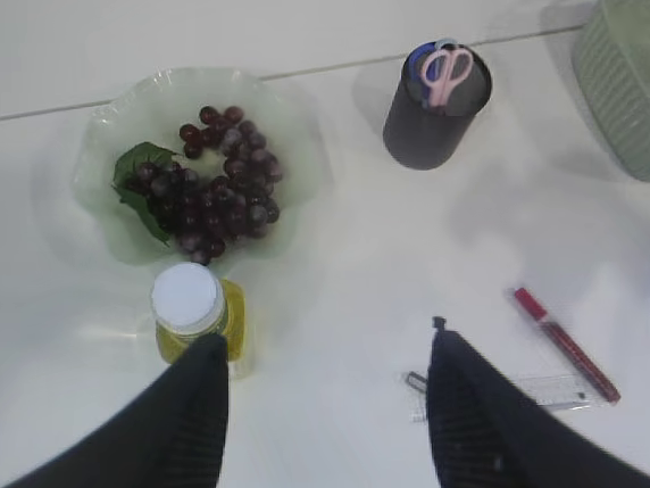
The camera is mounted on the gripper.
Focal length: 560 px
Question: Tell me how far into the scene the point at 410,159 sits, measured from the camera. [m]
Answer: 0.58 metres

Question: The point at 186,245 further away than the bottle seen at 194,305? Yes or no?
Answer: yes

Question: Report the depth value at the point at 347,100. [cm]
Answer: 61 centimetres

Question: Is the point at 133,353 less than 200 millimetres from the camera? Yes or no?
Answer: no

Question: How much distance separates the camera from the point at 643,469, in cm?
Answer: 51 centimetres

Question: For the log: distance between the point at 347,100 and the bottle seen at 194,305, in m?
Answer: 0.37 metres

